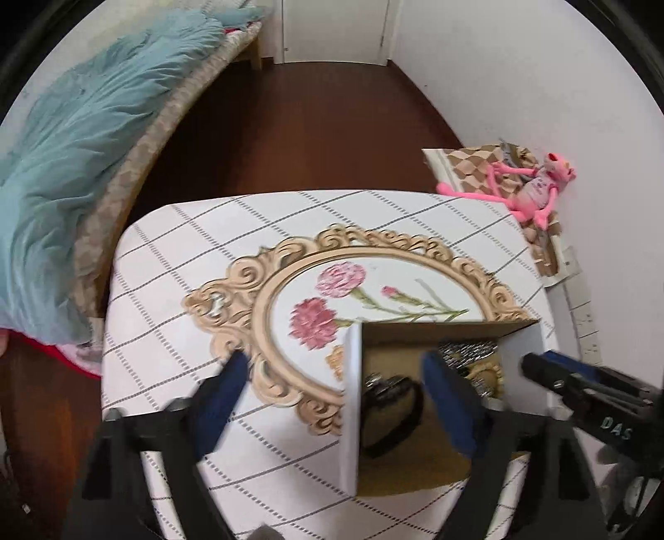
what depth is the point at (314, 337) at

0.230 metres

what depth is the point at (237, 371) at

0.096 metres

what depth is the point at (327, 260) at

0.262 metres

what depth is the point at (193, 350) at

0.214 metres

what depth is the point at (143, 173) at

0.384 metres

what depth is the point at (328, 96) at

1.212 metres

